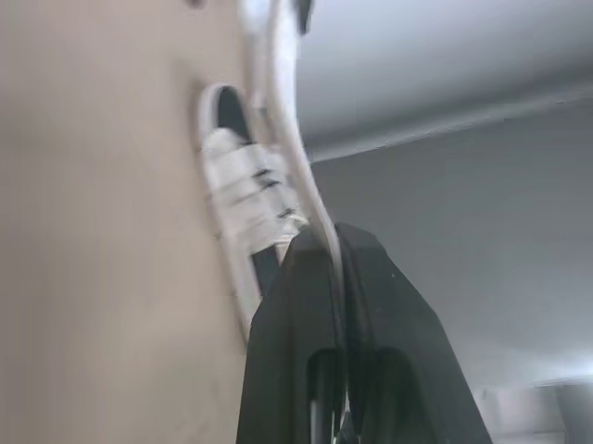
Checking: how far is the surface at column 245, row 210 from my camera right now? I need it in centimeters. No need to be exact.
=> 30cm.
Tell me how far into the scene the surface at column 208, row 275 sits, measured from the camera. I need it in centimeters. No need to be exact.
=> 27cm.
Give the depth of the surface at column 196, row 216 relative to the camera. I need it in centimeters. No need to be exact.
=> 28cm.
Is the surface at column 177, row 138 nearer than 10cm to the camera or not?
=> No.
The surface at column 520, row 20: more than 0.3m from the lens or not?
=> Yes.
